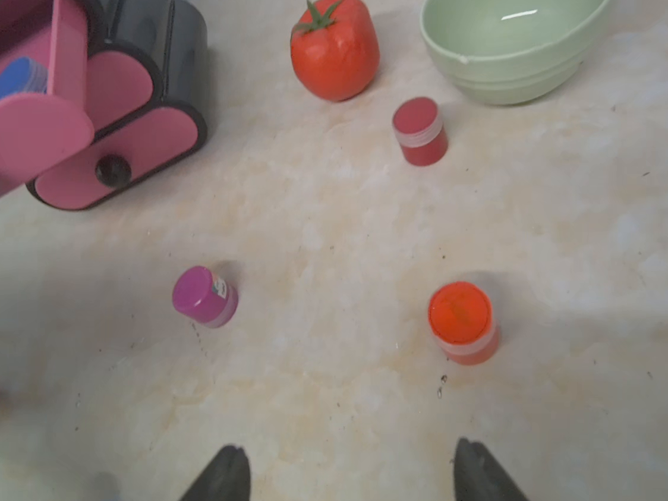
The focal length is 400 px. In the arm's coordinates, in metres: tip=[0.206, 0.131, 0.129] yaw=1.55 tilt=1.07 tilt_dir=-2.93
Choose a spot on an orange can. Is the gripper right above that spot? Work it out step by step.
Orange can: at (462, 318)
Where the gripper would land: (451, 471)
Offset right in the picture ≈ 0.018 m
Offset up in the picture ≈ 0.057 m
Picture right, in the arm's axes = (cos(yaw), sin(yaw)) = (cos(1.55), sin(1.55)) = (0.021, 1.000)
Picture up, in the arm's axes = (-sin(yaw), cos(yaw)) = (-1.000, 0.021)
Move = offset right * picture right + offset up * picture up = 0.018 * (0.021, 1.000) + 0.057 * (-1.000, 0.021) = (-0.057, 0.019) m
Goal = tip + move = (0.206, 0.131) + (-0.057, 0.019) = (0.149, 0.150) m
Distance to move = sqrt((-0.057)^2 + 0.019^2) = 0.060 m
Lined up (within 0.02 m)? 0.060 >= 0.02, so no
